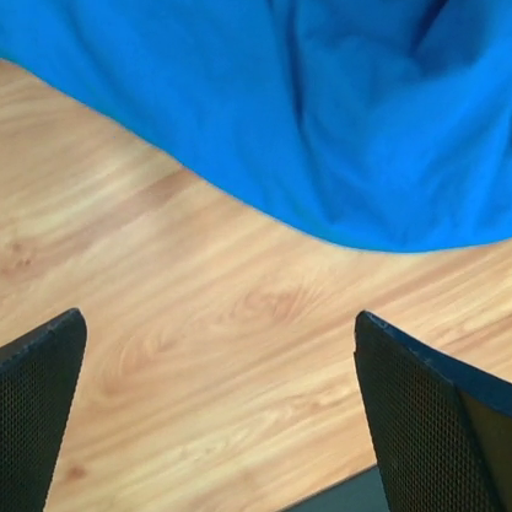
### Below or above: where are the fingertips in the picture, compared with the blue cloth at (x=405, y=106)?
below

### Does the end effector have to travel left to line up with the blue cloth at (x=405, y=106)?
no

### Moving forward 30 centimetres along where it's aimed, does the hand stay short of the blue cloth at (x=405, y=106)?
no

